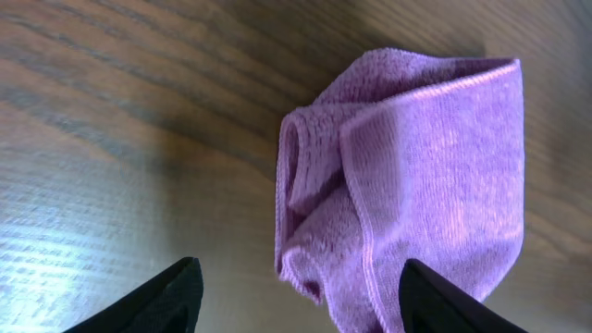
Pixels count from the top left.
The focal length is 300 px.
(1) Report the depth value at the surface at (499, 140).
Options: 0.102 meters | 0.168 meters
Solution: 0.168 meters
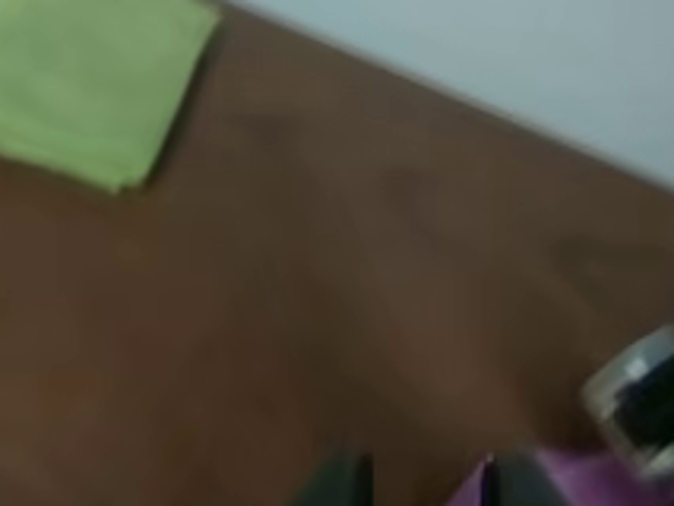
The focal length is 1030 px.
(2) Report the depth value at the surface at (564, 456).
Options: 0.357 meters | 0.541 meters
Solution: 0.541 meters
